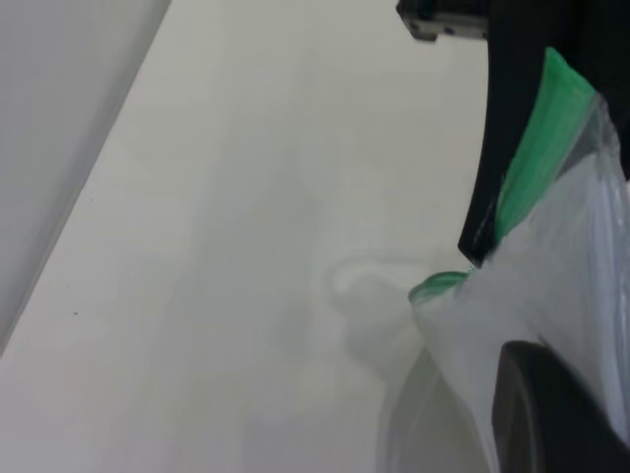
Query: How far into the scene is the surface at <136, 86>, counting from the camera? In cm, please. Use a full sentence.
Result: From the lens, the surface at <136, 86> is about 51.8 cm away.
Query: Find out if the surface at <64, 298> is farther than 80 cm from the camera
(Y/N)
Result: N
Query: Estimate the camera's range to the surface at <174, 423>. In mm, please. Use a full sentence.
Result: Seen from the camera, the surface at <174, 423> lies at a depth of 330 mm.
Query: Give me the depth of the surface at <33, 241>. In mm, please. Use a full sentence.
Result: The surface at <33, 241> is at a depth of 403 mm.
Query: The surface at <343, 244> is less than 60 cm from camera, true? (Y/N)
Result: Y
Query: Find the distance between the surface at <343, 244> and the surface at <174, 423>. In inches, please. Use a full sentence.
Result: The 3D distance between the surface at <343, 244> and the surface at <174, 423> comes to 6.1 in.
